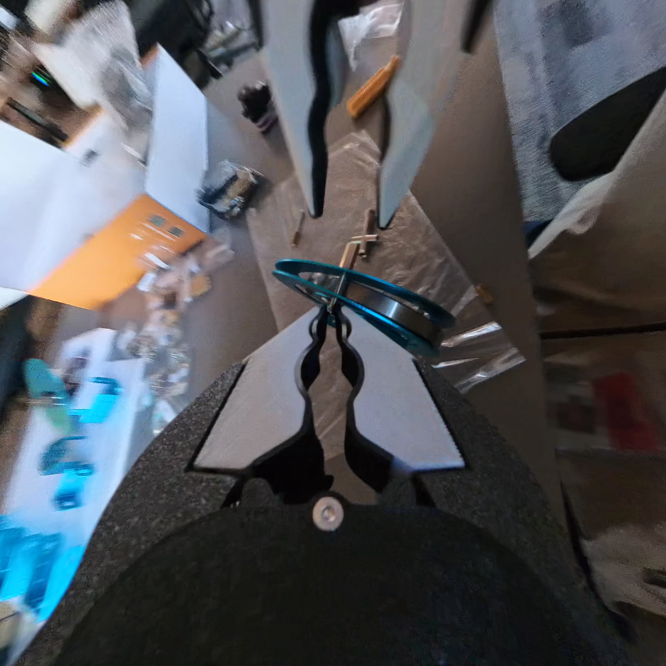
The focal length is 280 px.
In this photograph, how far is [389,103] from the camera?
0.105m

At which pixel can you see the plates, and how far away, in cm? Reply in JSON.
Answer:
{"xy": [364, 306], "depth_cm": 12.9}

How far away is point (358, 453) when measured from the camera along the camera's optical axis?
73mm

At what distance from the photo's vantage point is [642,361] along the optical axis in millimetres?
203

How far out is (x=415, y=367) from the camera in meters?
0.092

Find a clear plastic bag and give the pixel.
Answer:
(468, 346)

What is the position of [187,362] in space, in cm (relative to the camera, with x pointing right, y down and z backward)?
(-17.9, 3.6, -34.4)

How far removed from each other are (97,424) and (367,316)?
1.468ft

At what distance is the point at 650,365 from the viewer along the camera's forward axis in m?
0.197

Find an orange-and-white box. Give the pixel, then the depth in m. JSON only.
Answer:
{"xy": [119, 248], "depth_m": 0.378}

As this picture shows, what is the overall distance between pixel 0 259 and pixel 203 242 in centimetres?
42.1

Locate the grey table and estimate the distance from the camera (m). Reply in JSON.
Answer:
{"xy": [223, 324], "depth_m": 0.333}

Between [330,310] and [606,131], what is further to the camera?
[606,131]

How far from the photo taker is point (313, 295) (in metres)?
0.154

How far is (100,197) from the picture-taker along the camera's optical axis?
0.447m

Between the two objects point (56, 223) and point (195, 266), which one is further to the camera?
point (56, 223)

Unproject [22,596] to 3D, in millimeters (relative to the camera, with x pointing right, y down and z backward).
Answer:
(-379, 322, -341)

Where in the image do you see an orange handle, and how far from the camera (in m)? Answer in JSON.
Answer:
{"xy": [375, 90], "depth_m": 0.304}

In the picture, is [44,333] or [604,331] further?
[44,333]

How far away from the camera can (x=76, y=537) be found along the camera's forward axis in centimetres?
34.5

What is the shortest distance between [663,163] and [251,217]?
1.200 ft

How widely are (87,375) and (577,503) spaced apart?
23.81 inches
